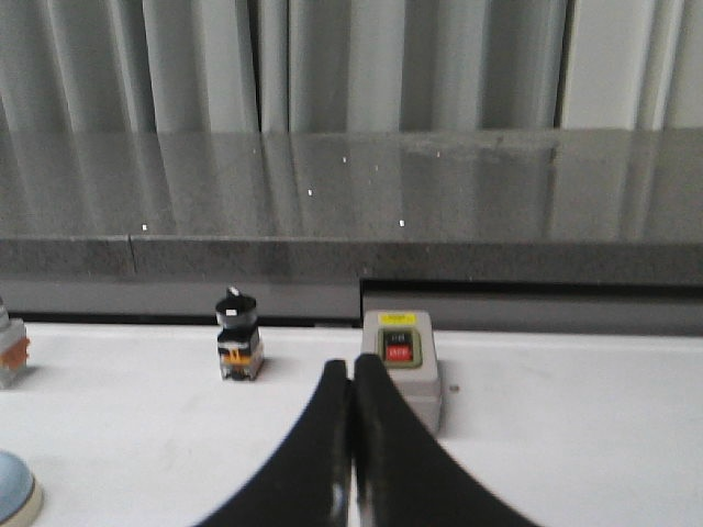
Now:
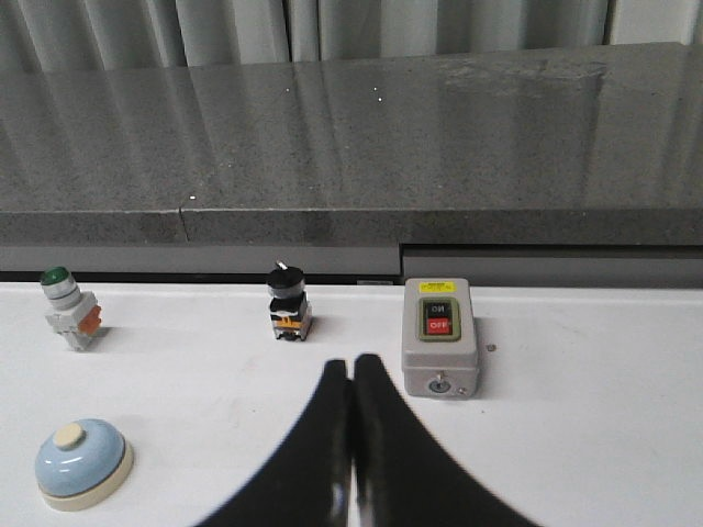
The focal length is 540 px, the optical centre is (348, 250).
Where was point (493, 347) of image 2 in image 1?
[456, 388]
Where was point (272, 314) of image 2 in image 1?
[220, 348]
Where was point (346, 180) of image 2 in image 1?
[307, 219]
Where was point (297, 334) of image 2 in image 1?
[246, 373]
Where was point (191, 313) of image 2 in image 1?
[131, 352]
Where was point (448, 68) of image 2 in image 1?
[411, 140]
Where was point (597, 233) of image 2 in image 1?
[558, 270]
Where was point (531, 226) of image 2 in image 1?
[492, 262]
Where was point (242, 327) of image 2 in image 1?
[186, 365]
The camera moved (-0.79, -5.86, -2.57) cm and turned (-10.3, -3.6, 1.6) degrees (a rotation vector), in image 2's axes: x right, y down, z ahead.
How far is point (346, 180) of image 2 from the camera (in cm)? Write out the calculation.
Match in image 1: (307, 219)
Lens distortion: small
With the camera's turn undone = (307, 219) rotated by (10.3, 3.6, -1.6) degrees = (338, 120)
Disparity in y = 120 - 180 = -60 px
Pixels from centre = 120 - 250 = -130 px
Depth = (focal length · move down - pixels from centre · move ahead) / disparity = (540 · (-5.86) - (-130) · (-2.57)) / (-60) = (-3164.4 - 334.1) / (-60) = -3498.5 / (-60) = 58.3 cm
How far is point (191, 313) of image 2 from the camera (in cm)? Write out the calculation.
Match in image 1: (131, 352)
Lens distortion: small
With the camera's turn undone = (131, 352) rotated by (10.3, 3.6, -1.6) degrees = (175, 258)
Disparity in y = 258 - 313 = -55 px
Pixels from centre = 258 - 250 = 8 px
Depth = (focal length · move down - pixels from centre · move ahead) / disparity = (540 · (-5.86) - 8 · (-2.57)) / (-55) = (-3164.4 - (-20.56)) / (-55) = -3143.84 / (-55) = 57.2 cm
